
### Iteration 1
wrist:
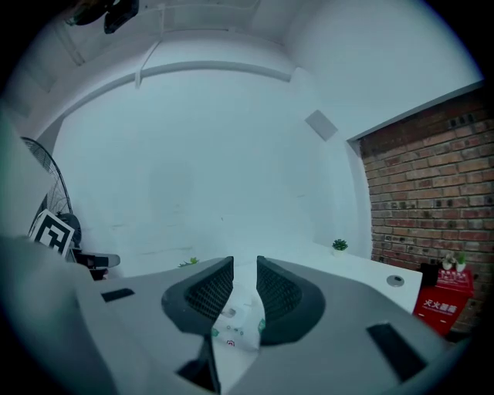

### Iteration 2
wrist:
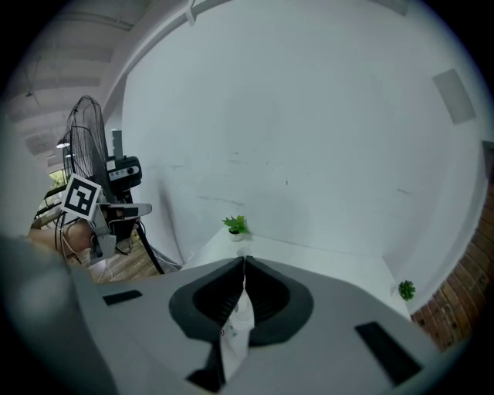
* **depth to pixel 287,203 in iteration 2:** 16.1 in
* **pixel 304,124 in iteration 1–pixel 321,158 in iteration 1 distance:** 10.8 in
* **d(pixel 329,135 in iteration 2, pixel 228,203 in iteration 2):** 17.8 in
